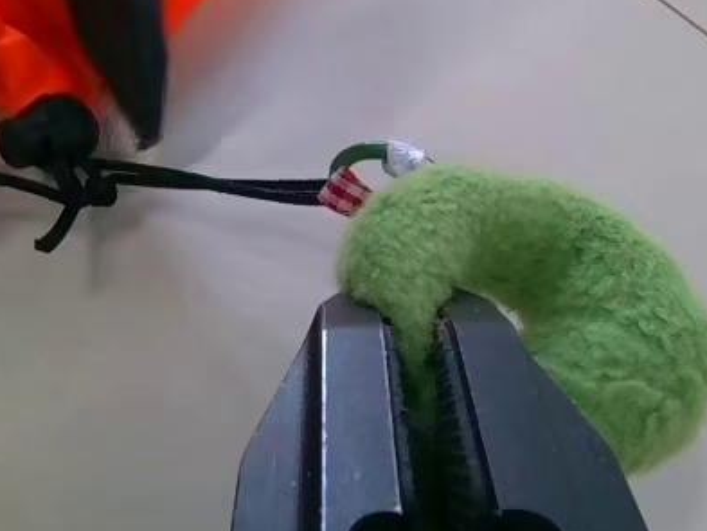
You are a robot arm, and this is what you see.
Depth to the surface at 261,11, please. [centimeters] Return JSON.
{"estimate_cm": 20.6}
Could you estimate how far the surface at 468,463 is from the camera in centimeters? Return JSON.
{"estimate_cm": 6.4}
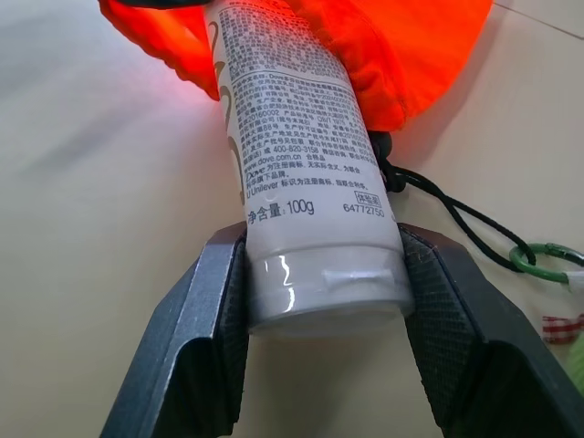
Depth to the surface at 532,285, please. [centimeters] Return JSON.
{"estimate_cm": 11.6}
Could you estimate how far the surface at 237,256 is from the camera in centimeters? Return JSON.
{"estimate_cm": 7.5}
